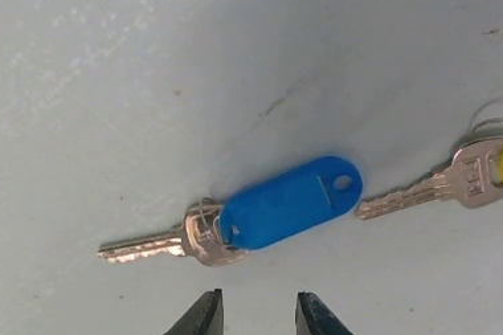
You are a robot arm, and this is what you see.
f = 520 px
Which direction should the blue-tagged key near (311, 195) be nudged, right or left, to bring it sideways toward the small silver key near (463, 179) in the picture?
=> Right
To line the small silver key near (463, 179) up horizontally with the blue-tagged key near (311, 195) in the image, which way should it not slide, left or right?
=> Right
